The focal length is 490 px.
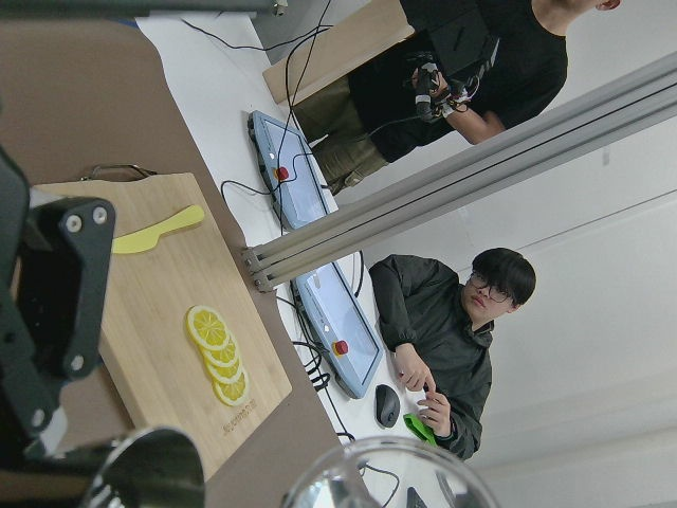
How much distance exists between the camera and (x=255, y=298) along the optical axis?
2.268ft

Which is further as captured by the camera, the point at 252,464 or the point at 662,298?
the point at 662,298

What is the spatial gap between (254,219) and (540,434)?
7.037ft

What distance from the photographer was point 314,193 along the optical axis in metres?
1.223

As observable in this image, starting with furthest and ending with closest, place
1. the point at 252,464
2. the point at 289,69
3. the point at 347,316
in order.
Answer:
the point at 289,69
the point at 347,316
the point at 252,464

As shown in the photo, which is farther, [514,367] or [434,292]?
[514,367]

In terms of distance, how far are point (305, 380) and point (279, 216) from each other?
0.436m

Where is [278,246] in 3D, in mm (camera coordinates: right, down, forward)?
(-85, -9, 686)

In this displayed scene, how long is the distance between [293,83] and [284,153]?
0.243 meters

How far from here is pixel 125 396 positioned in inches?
17.99

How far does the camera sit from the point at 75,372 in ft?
0.509

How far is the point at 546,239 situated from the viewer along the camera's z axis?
2434 millimetres

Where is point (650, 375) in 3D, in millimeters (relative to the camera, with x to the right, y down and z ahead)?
(1549, 613, 2434)

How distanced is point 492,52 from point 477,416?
1.074 metres

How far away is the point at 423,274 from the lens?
153.7cm

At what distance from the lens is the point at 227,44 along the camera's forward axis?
118.6cm

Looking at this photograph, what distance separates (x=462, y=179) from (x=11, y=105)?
1.591ft

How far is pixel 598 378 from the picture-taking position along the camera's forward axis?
99.09 inches

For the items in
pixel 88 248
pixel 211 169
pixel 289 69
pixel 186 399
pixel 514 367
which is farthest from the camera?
pixel 514 367

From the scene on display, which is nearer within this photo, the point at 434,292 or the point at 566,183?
the point at 434,292

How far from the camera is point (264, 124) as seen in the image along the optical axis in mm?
1128

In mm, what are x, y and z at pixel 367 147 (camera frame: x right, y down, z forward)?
(94, -354, 1649)

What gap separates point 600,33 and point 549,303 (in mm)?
1280
